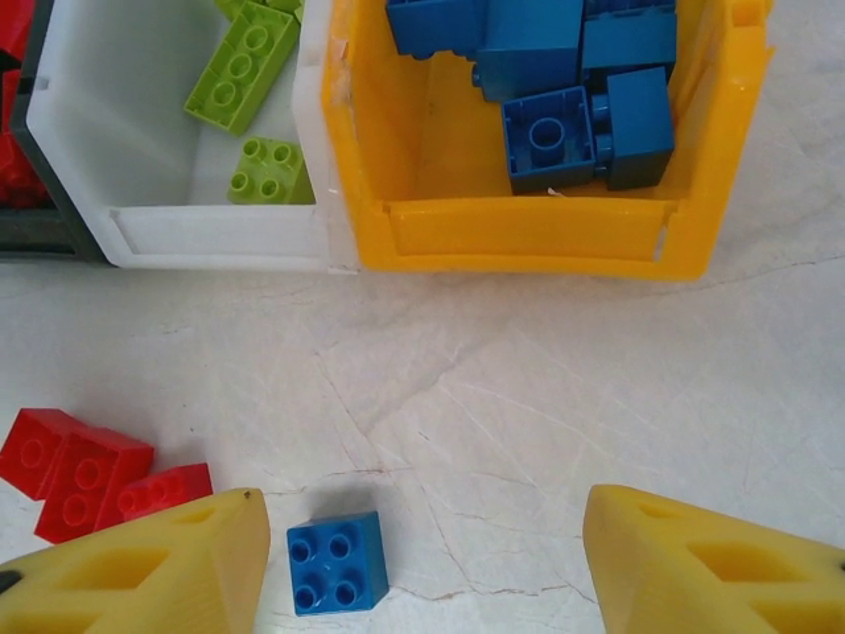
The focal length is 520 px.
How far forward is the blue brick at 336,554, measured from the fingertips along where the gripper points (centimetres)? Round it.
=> 6 centimetres
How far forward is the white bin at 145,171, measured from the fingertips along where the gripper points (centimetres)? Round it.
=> 17 centimetres
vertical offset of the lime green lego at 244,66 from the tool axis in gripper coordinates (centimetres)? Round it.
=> 7 centimetres up
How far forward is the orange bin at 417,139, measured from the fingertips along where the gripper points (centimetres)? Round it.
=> 17 centimetres
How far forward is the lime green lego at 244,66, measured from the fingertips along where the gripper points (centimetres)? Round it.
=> 22 centimetres
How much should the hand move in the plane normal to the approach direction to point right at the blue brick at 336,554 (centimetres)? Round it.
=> 3 centimetres to the left and 9 centimetres down
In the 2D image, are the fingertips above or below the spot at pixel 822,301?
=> below
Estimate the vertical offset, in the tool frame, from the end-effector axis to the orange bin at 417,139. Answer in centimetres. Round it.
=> 4 centimetres up
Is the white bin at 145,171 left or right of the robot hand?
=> left
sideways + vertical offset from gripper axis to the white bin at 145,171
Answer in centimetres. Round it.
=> 12 centimetres to the left and 3 centimetres up
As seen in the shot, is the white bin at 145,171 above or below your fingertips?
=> above
